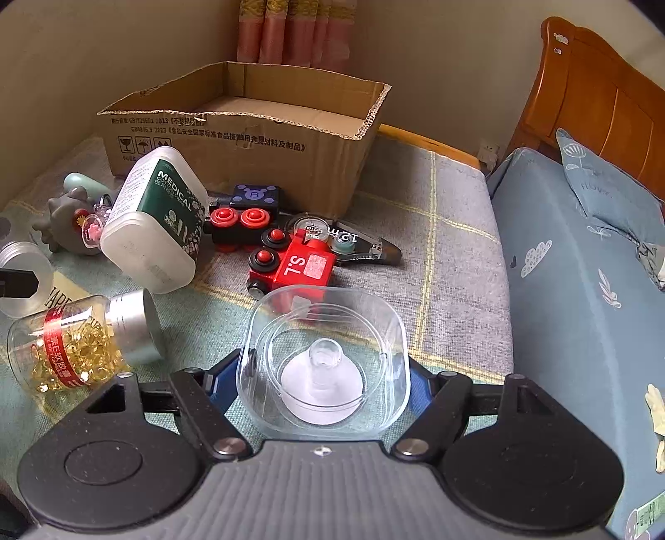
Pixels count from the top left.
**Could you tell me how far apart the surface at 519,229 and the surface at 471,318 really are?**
roughly 30.5in

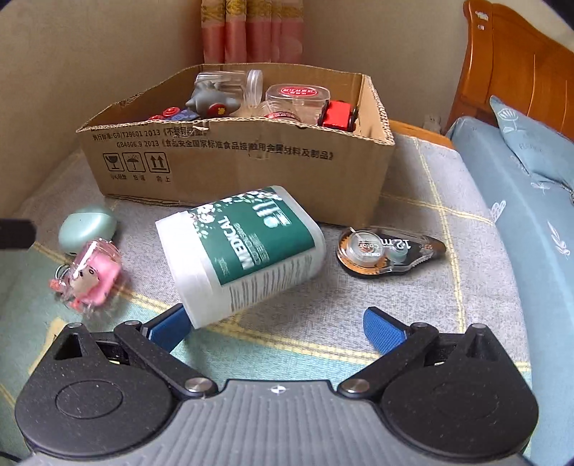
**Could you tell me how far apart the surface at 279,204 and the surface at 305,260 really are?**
roughly 1.4in

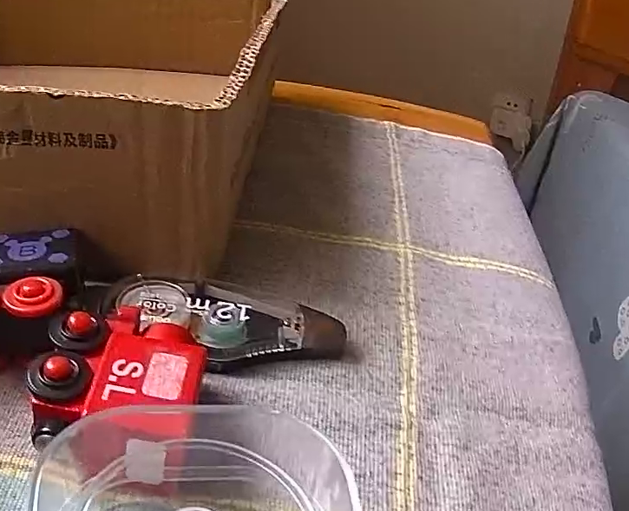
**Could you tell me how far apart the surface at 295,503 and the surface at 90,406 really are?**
roughly 2.4in

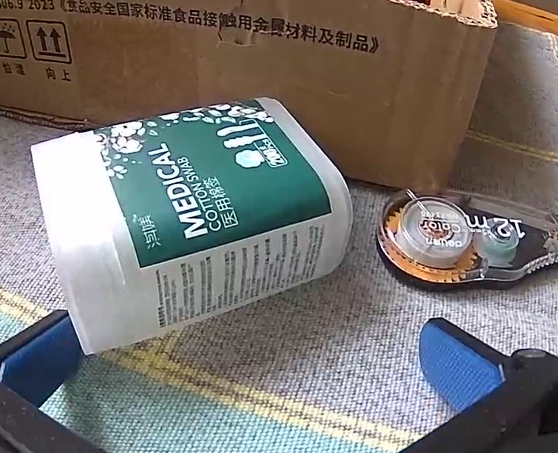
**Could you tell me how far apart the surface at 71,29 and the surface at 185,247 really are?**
roughly 4.4in

